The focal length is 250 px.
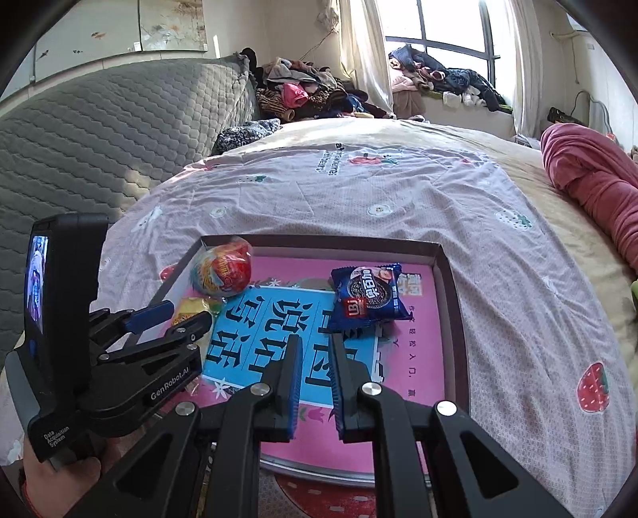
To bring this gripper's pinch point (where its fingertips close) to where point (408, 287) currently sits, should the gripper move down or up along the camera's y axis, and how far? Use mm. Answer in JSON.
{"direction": "up", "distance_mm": 27}

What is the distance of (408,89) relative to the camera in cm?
168.6

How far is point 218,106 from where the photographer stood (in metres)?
0.92

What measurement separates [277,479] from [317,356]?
10.8 centimetres

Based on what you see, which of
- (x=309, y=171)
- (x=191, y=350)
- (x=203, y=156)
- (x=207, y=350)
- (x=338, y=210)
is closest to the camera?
(x=191, y=350)

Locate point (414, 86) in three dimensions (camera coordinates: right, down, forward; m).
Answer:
(0.929, -1.834, 1.655)

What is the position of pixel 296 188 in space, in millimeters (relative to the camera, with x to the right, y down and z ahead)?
(-36, -162, 420)

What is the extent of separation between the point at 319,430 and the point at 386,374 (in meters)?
0.07

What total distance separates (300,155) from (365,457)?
65.0 centimetres

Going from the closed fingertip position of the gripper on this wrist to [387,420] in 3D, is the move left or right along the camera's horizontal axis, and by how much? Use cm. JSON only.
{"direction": "right", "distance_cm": 1.9}

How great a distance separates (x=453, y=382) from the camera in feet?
0.50

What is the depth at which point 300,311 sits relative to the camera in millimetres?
234

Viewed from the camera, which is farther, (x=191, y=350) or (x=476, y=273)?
(x=476, y=273)

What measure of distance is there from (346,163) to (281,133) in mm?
707

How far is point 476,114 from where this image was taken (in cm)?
166.3

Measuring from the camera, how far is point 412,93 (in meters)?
1.71

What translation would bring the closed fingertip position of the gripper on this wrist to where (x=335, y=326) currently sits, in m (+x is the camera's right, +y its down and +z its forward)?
(0.015, 0.006, 0.081)

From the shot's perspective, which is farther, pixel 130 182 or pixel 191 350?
pixel 130 182

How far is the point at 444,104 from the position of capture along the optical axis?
171.5cm

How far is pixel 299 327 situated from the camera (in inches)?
8.71

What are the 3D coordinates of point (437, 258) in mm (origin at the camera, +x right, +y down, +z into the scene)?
(130, -21, 241)

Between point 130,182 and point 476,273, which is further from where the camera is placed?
point 130,182

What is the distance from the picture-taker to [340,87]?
144.9 cm

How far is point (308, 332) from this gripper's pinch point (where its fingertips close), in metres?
0.09

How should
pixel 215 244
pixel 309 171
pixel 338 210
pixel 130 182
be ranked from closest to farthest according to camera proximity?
pixel 215 244 → pixel 338 210 → pixel 309 171 → pixel 130 182

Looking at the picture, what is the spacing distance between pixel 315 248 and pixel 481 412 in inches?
9.35

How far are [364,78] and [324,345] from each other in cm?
231.6
